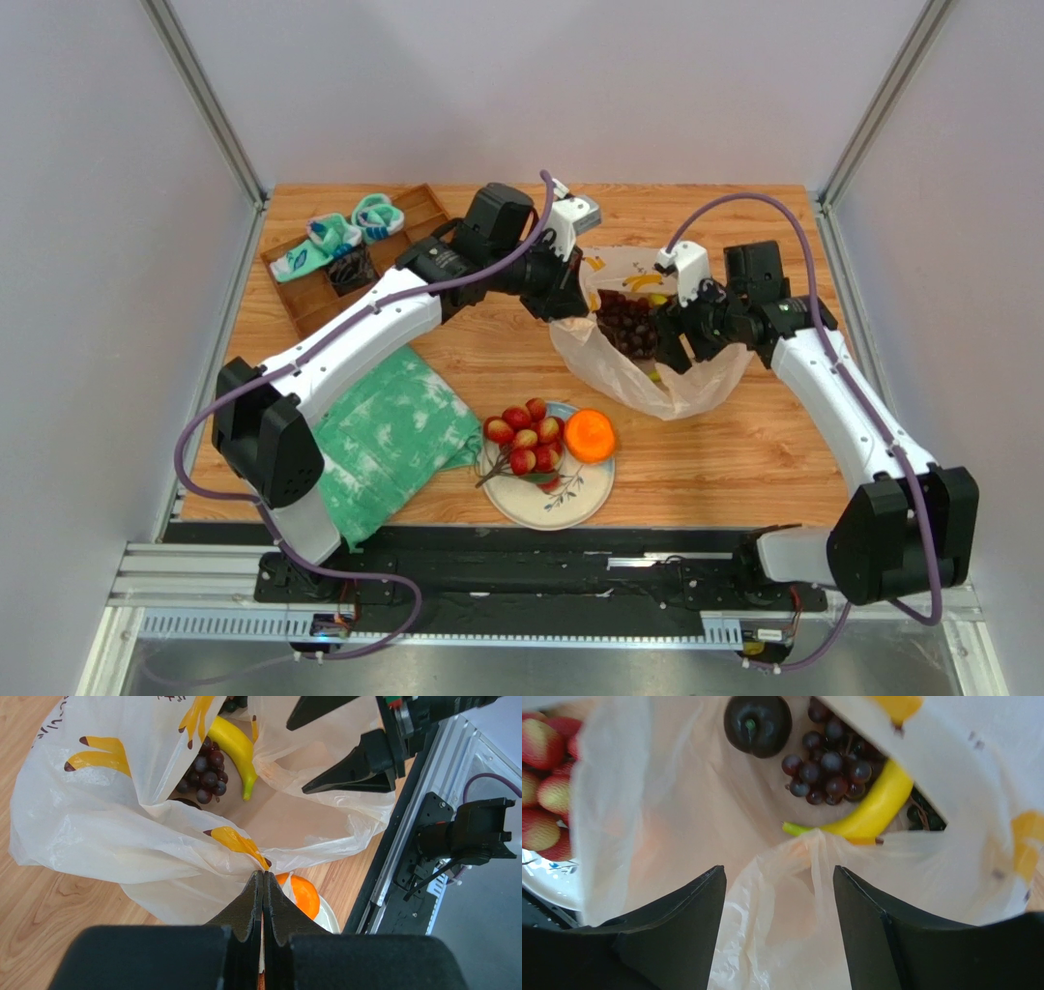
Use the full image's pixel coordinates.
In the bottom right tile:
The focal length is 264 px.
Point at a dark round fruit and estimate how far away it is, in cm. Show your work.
Pixel: (758, 723)
Edges: (724, 727), (791, 727)
Size in pixels = 791 − 724 = 67 px
Physical size ≈ 6.1 cm
Depth = focal length × physical size / size in pixels = 264 × 6.1 / 67 = 24.0 cm
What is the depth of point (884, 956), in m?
0.08
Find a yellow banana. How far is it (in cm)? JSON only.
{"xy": [877, 803], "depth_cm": 25.0}
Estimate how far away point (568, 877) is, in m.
0.30
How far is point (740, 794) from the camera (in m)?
0.29
